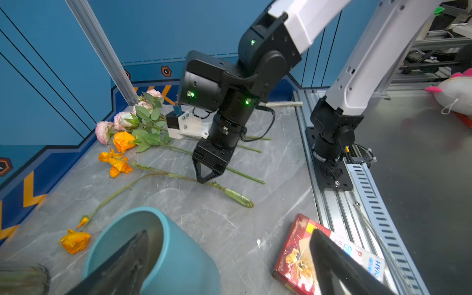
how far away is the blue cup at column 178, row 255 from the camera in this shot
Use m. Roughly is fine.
0.15 m.
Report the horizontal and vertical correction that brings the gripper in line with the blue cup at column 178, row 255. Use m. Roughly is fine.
Left 0.05 m, down 0.07 m.
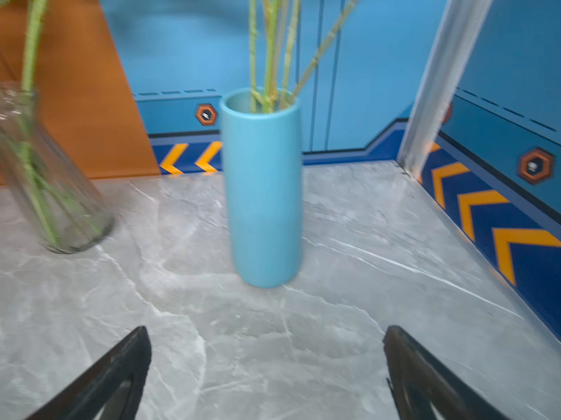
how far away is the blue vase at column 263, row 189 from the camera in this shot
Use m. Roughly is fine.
0.23 m.
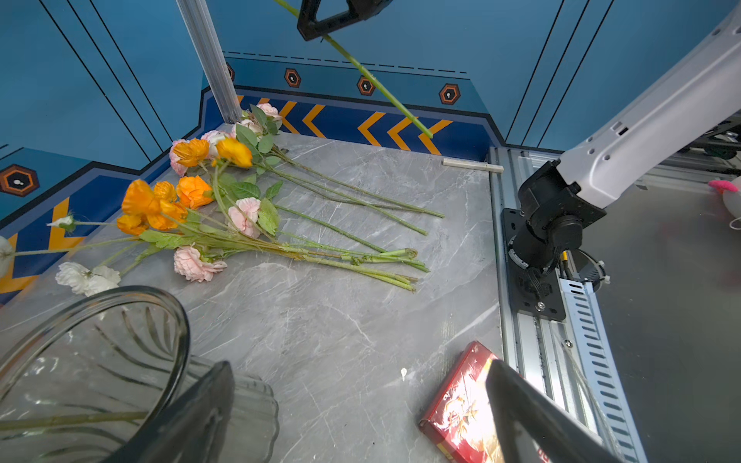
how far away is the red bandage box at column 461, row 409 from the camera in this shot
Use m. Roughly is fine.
0.26 m.
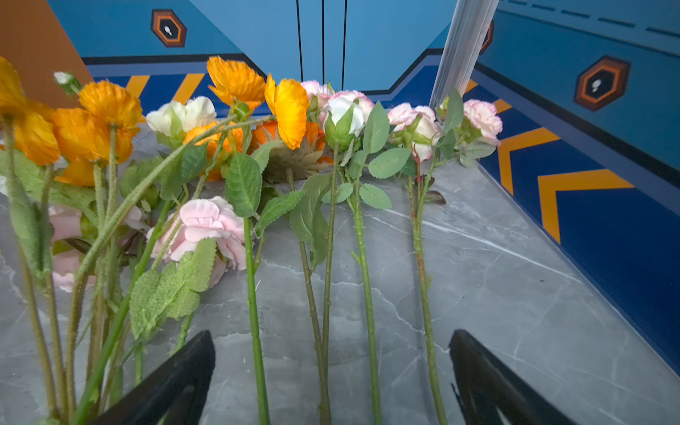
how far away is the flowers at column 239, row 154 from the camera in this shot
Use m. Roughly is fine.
0.22 m.
